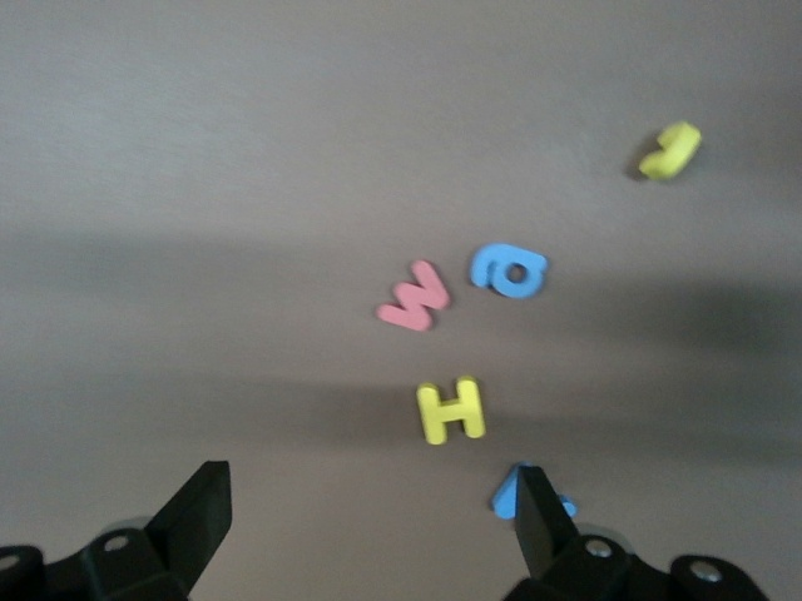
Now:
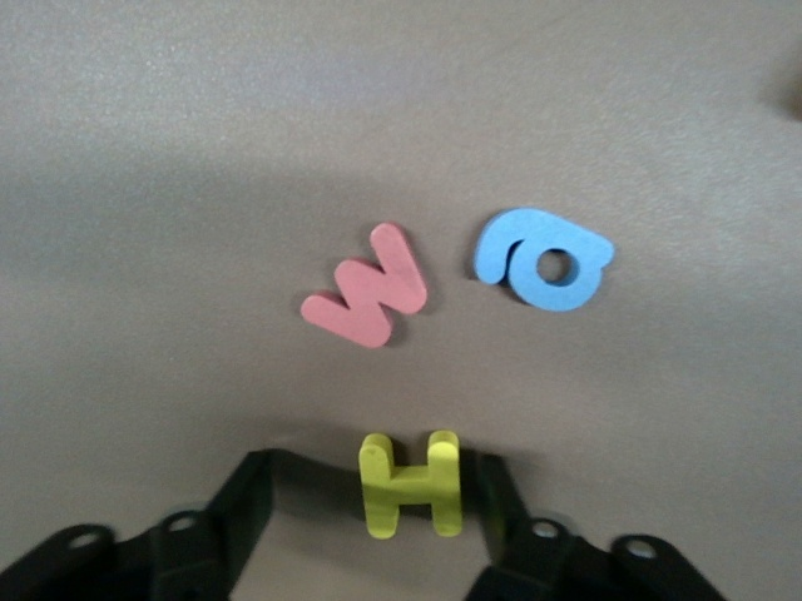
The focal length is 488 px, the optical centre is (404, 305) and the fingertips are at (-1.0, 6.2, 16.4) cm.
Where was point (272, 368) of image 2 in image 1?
[362, 350]
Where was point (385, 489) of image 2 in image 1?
[435, 414]
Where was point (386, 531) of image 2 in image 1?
[439, 439]
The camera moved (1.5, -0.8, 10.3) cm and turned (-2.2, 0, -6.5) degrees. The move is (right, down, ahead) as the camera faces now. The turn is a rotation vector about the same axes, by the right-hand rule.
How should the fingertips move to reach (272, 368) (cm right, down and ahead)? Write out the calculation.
Same point in image 1: (362, 350)
Lens distortion: small
Corrected for the turn = (362, 350) rotated by (2.2, 0, 6.5) degrees = (358, 326)
Disparity in x = 358 - 272 = 86 px
Pixels from centre = 358 - 404 = -46 px
Depth = (focal length · move right - pixels from centre · move ahead) / disparity = (488 · 1.5 - (-46) · 10.3) / 86 = (732 - (-473.8)) / 86 = 1205.8 / 86 = 14.0 cm
Right of the camera = (x - centre x) · depth / focal length = (272 - 404) · 14.0 / 488 = -3.8 cm
Down from the camera = (y - centre y) · depth / focal length = (368 - 305) · 14.0 / 488 = 1.8 cm
Offset = (right, down, depth) - fingertips = (-3.8, 1.8, 14.0) - (-1.0, 6.2, 16.4) = (-2.8, -4.4, -2.4) cm
Between the fingers? no
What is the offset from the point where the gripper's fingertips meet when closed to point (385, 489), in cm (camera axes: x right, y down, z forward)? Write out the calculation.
Same point in image 1: (435, 414)
Lens distortion: small
Corrected for the turn = (435, 414) rotated by (2.2, 0, 6.5) degrees = (423, 397)
Disparity in y = 397 - 489 = -92 px
Pixels from centre = 397 - 305 = 92 px
Depth = (focal length · move down - pixels from centre · move ahead) / disparity = (488 · (-0.8) - 92 · 10.3) / (-92) = (-390.4 - 947.6) / (-92) = -1338 / (-92) = 14.5 cm
Right of the camera = (x - centre x) · depth / focal length = (385 - 404) · 14.5 / 488 = -0.6 cm
Down from the camera = (y - centre y) · depth / focal length = (489 - 305) · 14.5 / 488 = 5.5 cm
Offset = (right, down, depth) - fingertips = (-0.6, 5.5, 14.5) - (-1.0, 6.2, 16.4) = (0.4, -0.7, -1.9) cm
Between the fingers? yes
